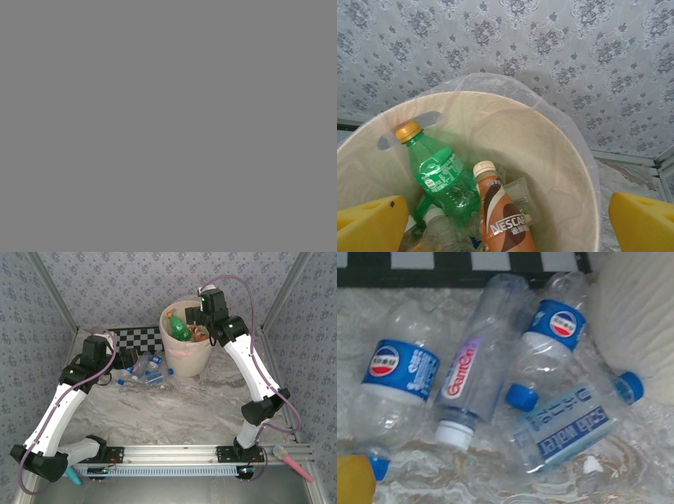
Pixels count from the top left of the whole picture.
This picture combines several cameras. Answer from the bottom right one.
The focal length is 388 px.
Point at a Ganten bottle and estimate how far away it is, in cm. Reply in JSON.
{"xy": [472, 374], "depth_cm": 34.9}
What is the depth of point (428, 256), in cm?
39.7
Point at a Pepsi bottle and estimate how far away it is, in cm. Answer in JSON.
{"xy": [397, 379], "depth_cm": 32.2}
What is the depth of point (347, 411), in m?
0.351
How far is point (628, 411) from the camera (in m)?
0.444
